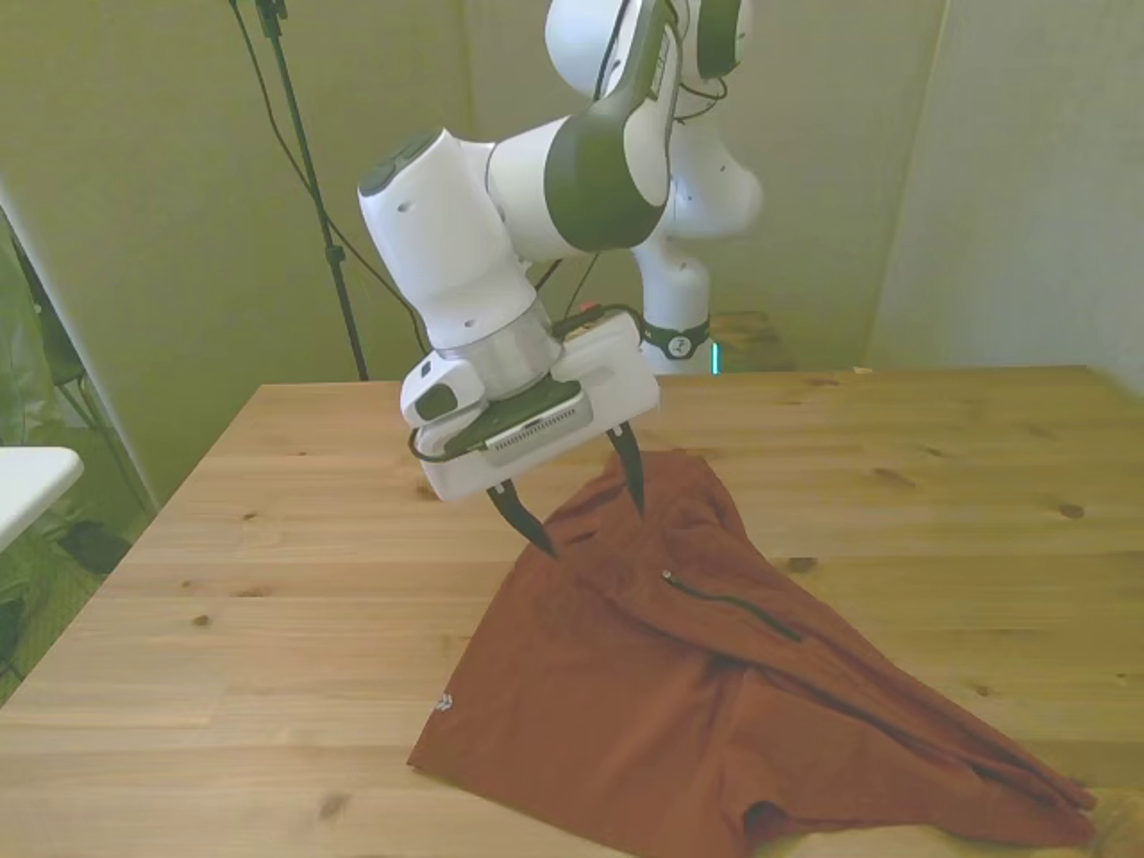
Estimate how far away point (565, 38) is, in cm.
61.0
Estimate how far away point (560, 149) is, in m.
0.465
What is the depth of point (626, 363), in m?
0.546
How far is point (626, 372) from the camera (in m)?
0.549
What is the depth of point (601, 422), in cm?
56.6
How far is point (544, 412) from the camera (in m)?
0.552
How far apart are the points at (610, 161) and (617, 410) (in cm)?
19.4
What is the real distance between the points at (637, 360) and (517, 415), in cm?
10.4
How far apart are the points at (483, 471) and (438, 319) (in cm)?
13.7
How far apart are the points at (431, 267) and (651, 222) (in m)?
0.156
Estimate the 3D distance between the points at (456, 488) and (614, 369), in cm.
16.1
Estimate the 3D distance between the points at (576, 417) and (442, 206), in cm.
19.5
